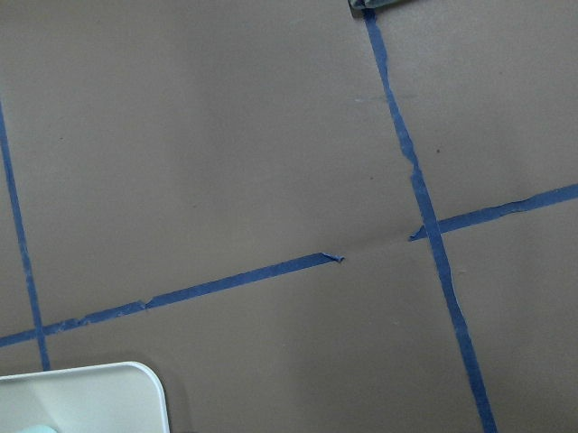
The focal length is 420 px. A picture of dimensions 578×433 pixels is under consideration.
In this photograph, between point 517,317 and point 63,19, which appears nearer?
point 517,317

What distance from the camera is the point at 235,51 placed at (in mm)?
379

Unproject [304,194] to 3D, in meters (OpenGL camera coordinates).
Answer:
(0.013, 0.018, -0.356)

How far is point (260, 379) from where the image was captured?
359 millimetres

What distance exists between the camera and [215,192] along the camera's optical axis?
378mm

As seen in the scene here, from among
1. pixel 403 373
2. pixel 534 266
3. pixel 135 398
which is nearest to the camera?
pixel 534 266

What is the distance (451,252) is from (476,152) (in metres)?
0.079

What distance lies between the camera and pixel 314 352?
1.141ft

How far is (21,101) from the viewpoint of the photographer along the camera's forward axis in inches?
17.52

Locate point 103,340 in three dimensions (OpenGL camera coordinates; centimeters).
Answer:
(-18.1, -12.1, -40.4)

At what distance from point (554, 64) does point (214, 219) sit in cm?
29.7

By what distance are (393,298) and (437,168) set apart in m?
0.108

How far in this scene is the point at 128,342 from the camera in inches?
15.59

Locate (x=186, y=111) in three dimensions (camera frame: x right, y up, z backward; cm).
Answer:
(-9.7, 9.7, -39.0)

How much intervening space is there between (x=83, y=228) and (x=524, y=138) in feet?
1.317

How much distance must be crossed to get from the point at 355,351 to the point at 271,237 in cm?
11.7

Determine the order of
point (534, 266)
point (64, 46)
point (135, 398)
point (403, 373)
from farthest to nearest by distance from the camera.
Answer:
point (64, 46) > point (135, 398) > point (403, 373) > point (534, 266)

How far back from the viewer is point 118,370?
1.292 feet

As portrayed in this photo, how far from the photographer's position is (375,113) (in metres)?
0.343

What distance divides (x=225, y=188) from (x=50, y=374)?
25.9cm

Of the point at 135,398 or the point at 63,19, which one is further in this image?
the point at 63,19

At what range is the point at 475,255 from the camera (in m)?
0.318

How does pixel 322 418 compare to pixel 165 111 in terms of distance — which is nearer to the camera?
pixel 322 418
